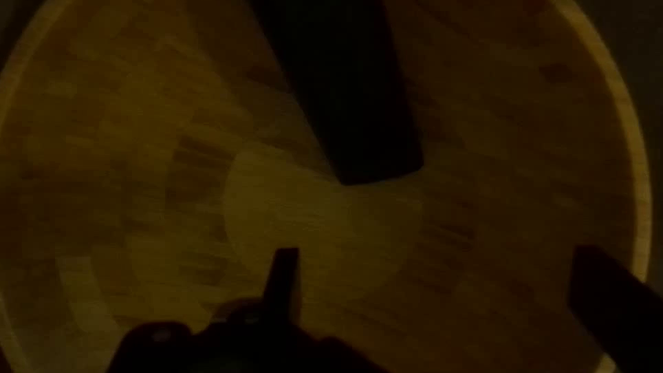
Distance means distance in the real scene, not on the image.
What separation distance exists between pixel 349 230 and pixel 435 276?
6.3cm

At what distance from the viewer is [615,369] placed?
0.757 feet

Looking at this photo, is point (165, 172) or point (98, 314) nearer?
point (98, 314)

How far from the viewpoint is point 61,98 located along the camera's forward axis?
0.230m

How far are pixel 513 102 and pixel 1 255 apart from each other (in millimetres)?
252

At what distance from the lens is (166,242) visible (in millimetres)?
301

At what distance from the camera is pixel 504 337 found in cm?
26.6

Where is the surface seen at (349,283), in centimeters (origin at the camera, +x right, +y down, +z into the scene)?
(1.2, 6.3, 32.7)

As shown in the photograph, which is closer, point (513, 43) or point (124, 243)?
point (513, 43)

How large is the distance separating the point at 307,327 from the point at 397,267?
69mm

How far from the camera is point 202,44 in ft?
0.902

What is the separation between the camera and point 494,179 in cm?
29.6

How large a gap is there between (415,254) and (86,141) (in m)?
0.200

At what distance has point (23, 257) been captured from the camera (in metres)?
0.225

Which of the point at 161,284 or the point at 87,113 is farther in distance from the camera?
the point at 161,284

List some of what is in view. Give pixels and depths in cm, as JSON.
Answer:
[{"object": "wooden bowl", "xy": [307, 226], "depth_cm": 33.2}, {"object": "black remote", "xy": [341, 73], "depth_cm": 25.7}]

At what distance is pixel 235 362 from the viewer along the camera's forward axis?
0.366ft

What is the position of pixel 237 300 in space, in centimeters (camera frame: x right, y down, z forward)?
(-5.9, 7.2, 31.6)
